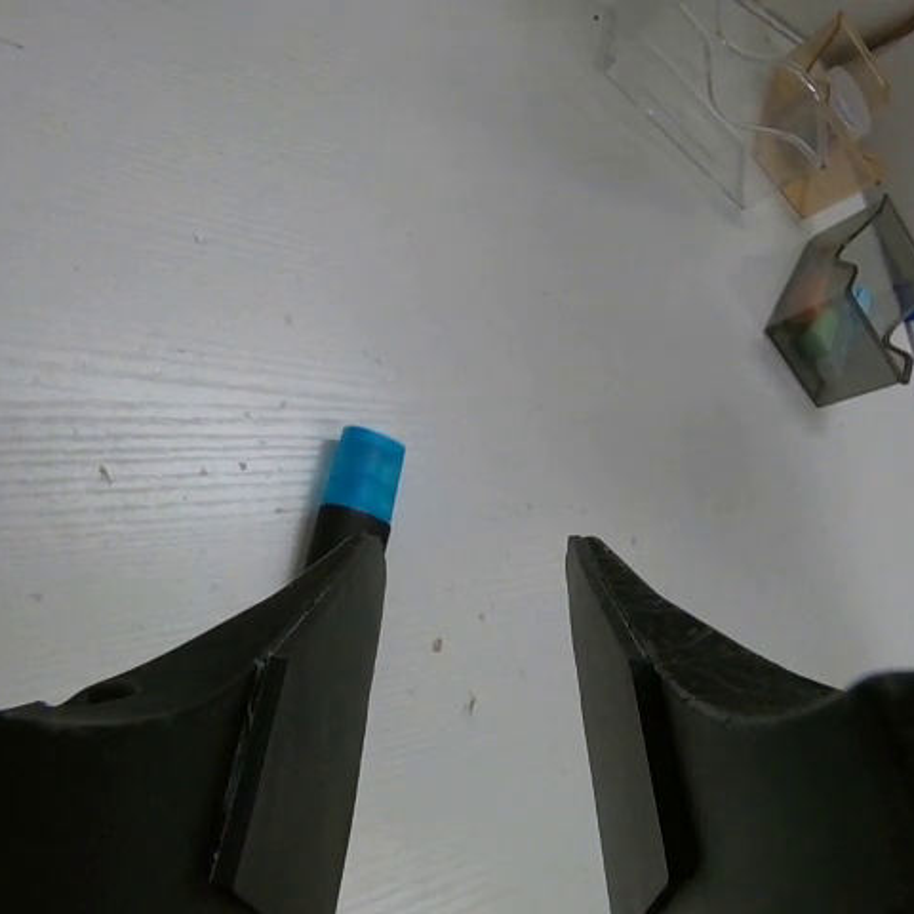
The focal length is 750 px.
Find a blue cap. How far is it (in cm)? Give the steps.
Position in the image: (364, 476)
Edges: (332, 463), (398, 481)
Apparent size = √((398 - 332)² + (481 - 463)²) = 68 px
True size ≈ 2.5 cm
Depth = focal length · true size / apparent size = 750 · 2.5 / 68 = 27.6 cm
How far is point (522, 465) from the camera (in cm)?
34.2
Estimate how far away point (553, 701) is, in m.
0.316
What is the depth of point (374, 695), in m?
0.266
